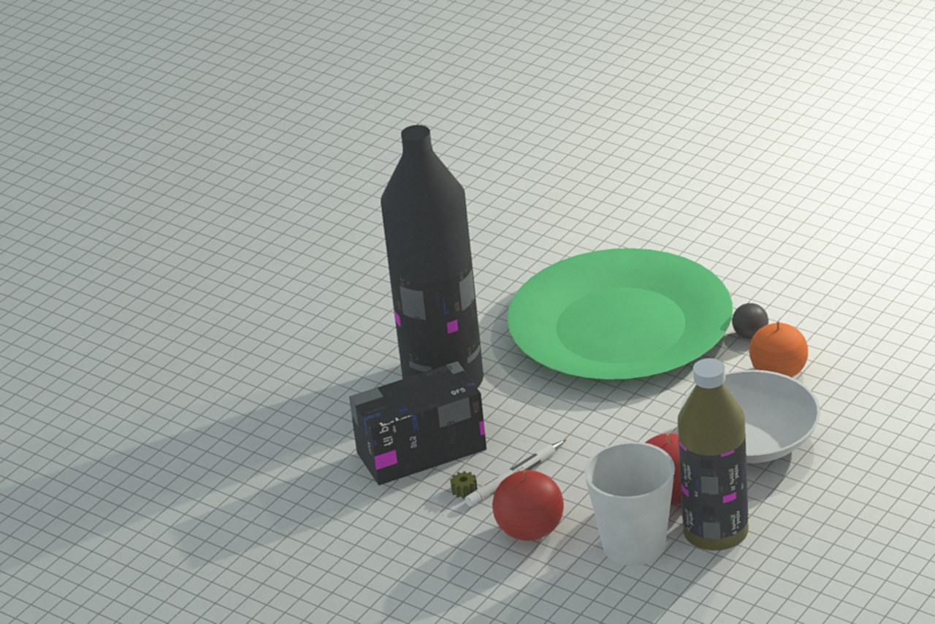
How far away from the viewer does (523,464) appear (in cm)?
275.9

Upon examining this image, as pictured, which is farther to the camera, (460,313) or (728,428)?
(460,313)

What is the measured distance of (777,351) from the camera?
2.82 metres

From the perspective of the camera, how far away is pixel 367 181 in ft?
10.66

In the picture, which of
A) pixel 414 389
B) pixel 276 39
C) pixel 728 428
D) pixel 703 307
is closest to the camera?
pixel 728 428

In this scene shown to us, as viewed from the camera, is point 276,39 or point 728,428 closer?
point 728,428

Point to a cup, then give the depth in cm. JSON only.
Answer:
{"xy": [631, 500], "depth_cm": 256.8}

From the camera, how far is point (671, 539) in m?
2.66

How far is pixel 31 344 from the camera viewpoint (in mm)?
3028

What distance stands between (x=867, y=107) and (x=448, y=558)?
942 mm

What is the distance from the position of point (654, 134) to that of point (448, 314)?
0.57 meters

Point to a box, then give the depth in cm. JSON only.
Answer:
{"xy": [418, 423], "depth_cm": 274.6}

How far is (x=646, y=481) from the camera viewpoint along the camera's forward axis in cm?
265.0

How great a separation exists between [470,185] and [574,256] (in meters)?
0.23

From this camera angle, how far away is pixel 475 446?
9.163 ft

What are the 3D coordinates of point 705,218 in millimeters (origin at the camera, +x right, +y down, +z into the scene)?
(275, -109, 3121)

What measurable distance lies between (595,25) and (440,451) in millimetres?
918

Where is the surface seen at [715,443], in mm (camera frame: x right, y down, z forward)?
(236, 125, 2564)

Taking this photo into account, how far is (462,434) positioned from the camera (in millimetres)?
2777
